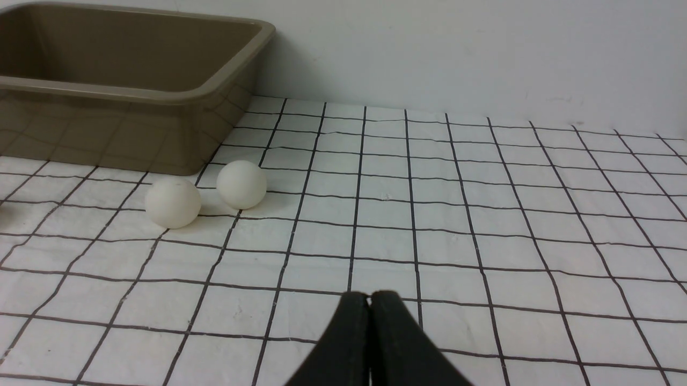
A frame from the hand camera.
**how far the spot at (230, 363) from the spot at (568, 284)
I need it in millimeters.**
234 millimetres

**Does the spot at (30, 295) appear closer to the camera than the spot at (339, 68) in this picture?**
yep

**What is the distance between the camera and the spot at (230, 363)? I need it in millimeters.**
278 millimetres

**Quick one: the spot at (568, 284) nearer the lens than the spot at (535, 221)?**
yep

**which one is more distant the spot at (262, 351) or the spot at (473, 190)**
the spot at (473, 190)

